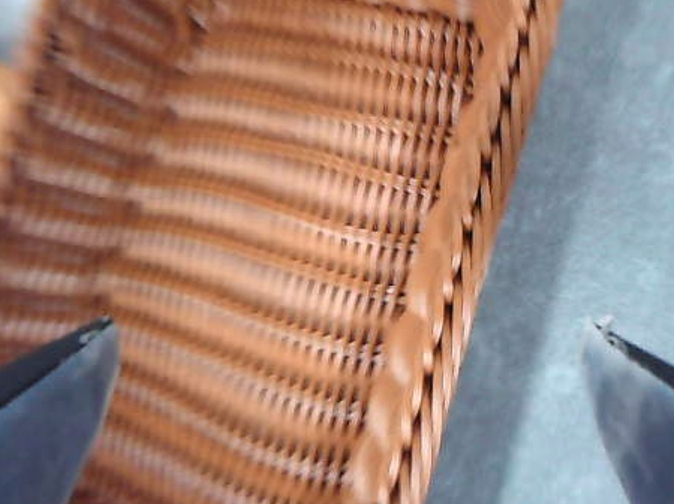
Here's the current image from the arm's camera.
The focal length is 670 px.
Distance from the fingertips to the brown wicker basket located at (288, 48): 175 mm.
